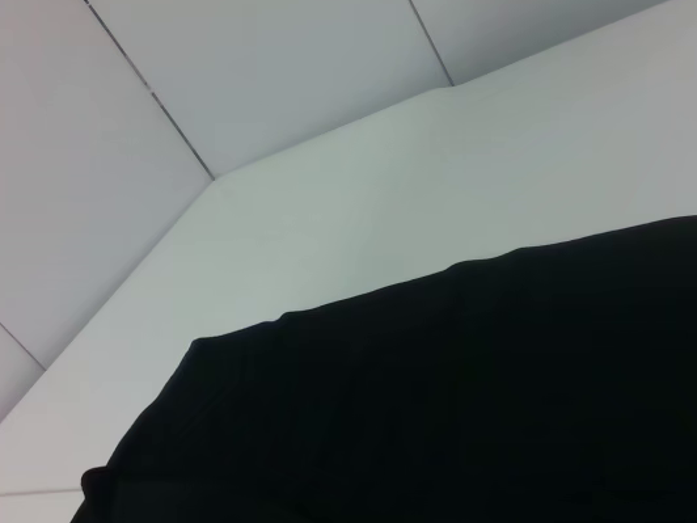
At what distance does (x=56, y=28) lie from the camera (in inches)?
39.21

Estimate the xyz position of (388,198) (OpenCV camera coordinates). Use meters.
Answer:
(0.039, -0.061, 0.774)

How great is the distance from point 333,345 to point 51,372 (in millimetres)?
443

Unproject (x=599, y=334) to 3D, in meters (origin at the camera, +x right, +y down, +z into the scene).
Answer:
(0.141, 0.041, 0.447)

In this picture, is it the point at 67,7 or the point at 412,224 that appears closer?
the point at 412,224

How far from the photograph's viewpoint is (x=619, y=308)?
1.497 ft

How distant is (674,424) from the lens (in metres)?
0.371

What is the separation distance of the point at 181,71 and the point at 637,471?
0.852m

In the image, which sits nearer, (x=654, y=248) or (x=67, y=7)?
(x=654, y=248)

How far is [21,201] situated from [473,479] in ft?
2.324

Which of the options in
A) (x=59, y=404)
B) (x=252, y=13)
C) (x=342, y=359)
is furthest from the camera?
(x=252, y=13)

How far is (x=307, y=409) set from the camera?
21.52 inches

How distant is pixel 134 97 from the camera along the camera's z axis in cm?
107.7

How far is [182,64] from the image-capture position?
1.047 meters

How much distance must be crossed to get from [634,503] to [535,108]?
19.06 inches

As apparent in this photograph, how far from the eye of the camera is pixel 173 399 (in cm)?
67.1

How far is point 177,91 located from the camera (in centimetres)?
108.1

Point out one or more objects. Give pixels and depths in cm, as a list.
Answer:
- shirt (511, 420): 43.1 cm
